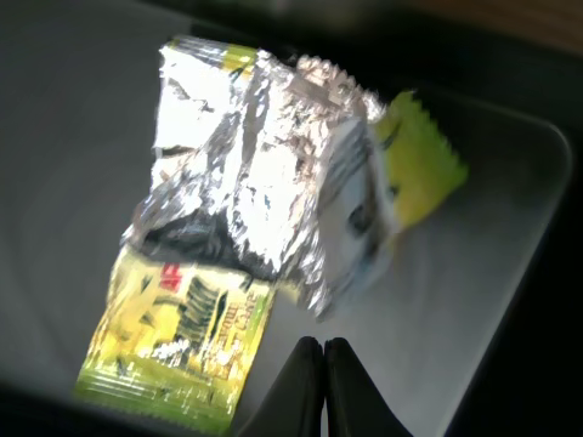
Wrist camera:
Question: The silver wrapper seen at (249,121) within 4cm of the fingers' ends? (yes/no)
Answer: No.

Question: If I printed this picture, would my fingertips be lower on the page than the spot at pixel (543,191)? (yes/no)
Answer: Yes.

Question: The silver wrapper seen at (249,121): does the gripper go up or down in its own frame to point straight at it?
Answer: Up.

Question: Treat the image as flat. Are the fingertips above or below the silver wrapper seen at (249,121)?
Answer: Below.

